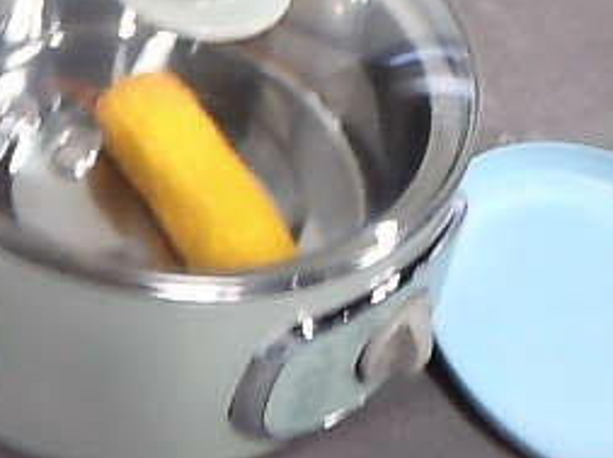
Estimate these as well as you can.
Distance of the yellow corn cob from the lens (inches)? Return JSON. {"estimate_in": 17.3}
